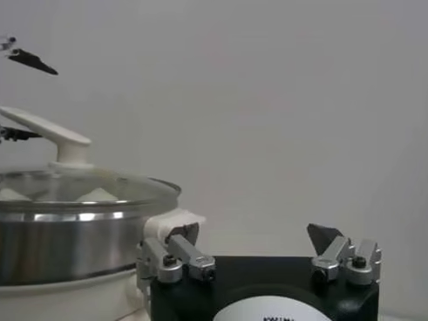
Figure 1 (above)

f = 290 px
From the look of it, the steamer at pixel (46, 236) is 283 mm from the camera.
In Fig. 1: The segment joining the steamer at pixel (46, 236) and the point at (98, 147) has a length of 482 mm.
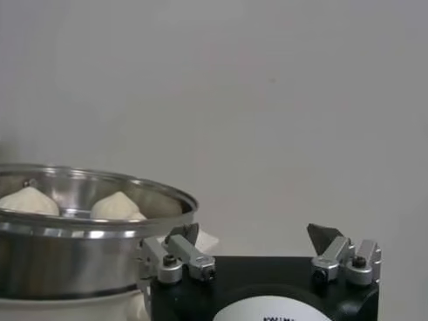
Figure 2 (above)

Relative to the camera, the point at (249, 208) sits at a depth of 596 mm.
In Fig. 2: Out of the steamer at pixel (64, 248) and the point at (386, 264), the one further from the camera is the point at (386, 264).
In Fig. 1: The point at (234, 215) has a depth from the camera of 623 mm.
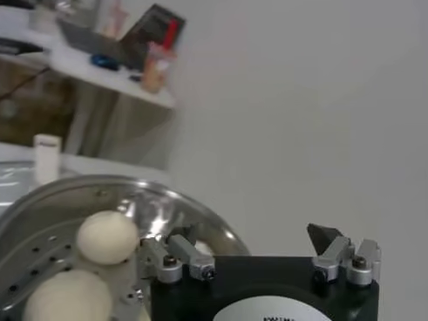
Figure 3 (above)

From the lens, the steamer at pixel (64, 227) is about 391 mm away.
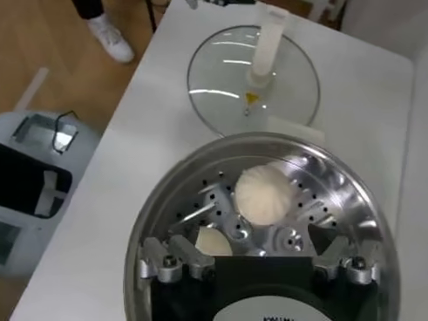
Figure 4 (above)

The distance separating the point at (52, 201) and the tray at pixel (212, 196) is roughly 809 mm.
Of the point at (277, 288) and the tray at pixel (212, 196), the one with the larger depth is the tray at pixel (212, 196).
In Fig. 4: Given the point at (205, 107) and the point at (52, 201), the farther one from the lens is the point at (52, 201).
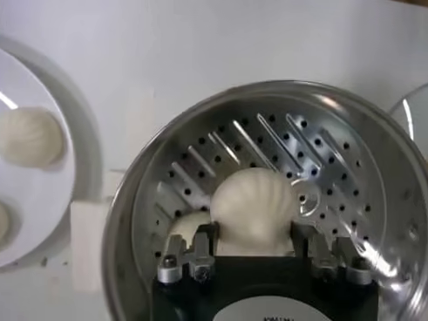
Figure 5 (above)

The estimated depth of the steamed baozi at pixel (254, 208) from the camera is 229 mm.
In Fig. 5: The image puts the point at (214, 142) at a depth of 294 mm.
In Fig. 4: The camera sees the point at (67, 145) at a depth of 1130 mm.
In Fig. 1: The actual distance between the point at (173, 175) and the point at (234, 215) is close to 169 mm.
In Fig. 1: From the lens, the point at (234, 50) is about 619 mm away.
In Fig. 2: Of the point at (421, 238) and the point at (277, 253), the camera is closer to the point at (421, 238).
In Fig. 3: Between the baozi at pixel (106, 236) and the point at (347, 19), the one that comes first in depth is the baozi at pixel (106, 236).
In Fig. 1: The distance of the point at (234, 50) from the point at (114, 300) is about 516 mm.
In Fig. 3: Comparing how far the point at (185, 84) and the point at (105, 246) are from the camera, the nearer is the point at (105, 246).
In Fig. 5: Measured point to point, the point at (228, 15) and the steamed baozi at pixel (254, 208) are 310 mm apart.
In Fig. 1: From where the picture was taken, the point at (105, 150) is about 729 mm away.
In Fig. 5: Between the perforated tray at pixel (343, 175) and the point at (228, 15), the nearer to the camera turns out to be the perforated tray at pixel (343, 175).
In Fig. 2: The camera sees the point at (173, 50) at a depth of 688 mm.
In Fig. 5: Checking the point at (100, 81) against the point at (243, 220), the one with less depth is the point at (243, 220).
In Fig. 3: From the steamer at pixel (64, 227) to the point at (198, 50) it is 810 mm.
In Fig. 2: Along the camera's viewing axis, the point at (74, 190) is 520 mm out.
